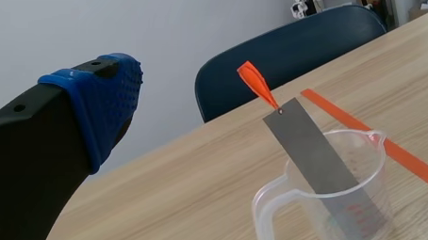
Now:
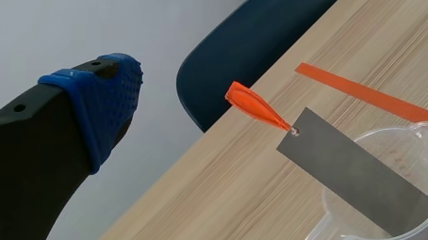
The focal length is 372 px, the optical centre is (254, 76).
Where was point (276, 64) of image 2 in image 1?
[286, 85]
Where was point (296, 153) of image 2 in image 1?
[276, 127]
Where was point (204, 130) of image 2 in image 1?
[205, 121]
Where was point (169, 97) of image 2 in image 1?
[182, 98]
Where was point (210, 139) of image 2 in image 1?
[209, 129]
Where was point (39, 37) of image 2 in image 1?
[92, 8]
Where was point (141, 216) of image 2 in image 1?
[131, 171]
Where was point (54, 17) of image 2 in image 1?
out of view
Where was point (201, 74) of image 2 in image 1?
[220, 76]
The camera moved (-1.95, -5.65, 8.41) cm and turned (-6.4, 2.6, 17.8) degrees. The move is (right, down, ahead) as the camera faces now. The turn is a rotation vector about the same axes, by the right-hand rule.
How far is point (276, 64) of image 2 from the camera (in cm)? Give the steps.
Match in image 1: (286, 85)
Lens distortion: small
With the camera's turn undone = (286, 85) rotated by (6.4, -2.6, -17.8) degrees = (264, 36)
Disparity in y = 36 - 64 = -28 px
Pixels from centre = 36 - 76 = -40 px
Depth = (focal length · move down - pixels from centre · move ahead) / disparity = (372 · (-5.65) - (-40) · 8.41) / (-28) = (-2101.8 - (-336.4)) / (-28) = -1765.4 / (-28) = 63.1 cm
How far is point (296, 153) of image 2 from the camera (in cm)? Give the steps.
Match in image 1: (276, 127)
Lens distortion: small
With the camera's turn undone = (276, 127) rotated by (6.4, -2.6, -17.8) degrees = (267, 79)
Disparity in y = 79 - 153 = -74 px
Pixels from centre = 79 - 76 = 3 px
Depth = (focal length · move down - pixels from centre · move ahead) / disparity = (372 · (-5.65) - 3 · 8.41) / (-74) = (-2101.8 - 25.23) / (-74) = -2127.03 / (-74) = 28.7 cm
